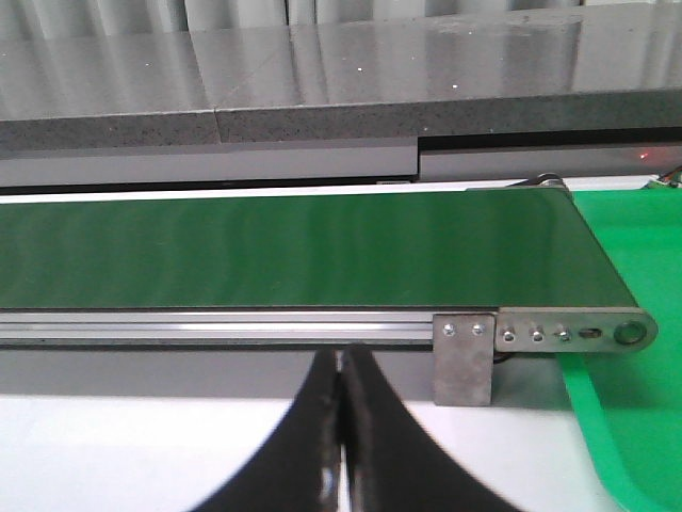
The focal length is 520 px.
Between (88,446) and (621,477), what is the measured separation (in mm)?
292

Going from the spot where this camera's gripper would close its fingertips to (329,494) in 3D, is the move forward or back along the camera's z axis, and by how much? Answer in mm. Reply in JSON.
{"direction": "back", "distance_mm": 52}

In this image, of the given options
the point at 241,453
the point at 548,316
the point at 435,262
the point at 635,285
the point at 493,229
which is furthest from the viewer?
the point at 635,285

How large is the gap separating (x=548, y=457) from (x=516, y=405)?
0.037 metres

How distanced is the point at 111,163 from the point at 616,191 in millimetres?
546

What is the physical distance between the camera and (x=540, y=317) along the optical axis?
28.4 centimetres

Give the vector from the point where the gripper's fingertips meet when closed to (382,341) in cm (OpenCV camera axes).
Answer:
(2.3, 2.6, 19.3)

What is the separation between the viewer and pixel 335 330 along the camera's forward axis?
306 millimetres

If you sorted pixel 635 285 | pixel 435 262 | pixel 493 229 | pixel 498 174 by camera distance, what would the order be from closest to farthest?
pixel 435 262 < pixel 493 229 < pixel 635 285 < pixel 498 174

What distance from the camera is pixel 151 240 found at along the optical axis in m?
0.385

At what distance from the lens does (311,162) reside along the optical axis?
61.0 centimetres

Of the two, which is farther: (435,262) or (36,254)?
(36,254)

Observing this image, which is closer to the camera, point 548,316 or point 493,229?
point 548,316

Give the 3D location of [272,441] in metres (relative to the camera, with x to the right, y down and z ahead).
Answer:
(-0.010, 0.029, 0.078)

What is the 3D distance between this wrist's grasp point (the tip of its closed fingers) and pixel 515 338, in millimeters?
199

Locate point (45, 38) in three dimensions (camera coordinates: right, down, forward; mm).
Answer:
(-662, -463, 1198)

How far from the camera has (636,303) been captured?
28.4 centimetres

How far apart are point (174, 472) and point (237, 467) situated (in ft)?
0.117

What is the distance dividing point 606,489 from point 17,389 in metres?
0.367

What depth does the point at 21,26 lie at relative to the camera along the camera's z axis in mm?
1164

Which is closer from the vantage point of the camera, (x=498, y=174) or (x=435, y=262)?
(x=435, y=262)

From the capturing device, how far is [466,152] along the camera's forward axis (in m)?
0.589

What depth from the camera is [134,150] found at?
2.028 ft

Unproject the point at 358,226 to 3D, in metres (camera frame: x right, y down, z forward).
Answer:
(0.015, -0.012, 0.379)

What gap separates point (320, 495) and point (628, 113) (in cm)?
57.3

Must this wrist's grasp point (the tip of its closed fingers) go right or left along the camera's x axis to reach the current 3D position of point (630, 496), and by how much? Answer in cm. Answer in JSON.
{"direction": "right", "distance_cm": 12.5}

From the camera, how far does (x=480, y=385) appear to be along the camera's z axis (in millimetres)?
314
